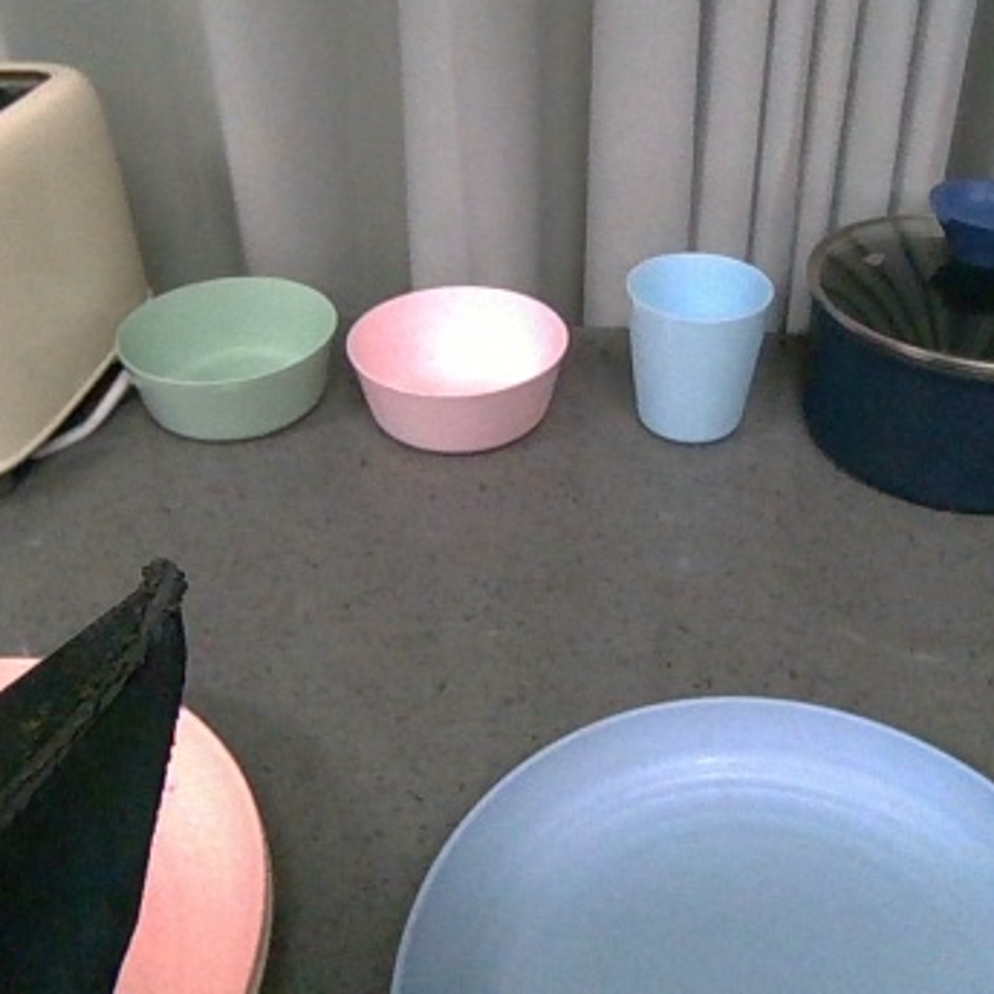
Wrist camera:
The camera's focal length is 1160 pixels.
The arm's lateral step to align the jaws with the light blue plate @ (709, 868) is 42 mm right.
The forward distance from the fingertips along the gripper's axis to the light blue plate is 170 mm.
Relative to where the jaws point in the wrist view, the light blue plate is 268 mm down.
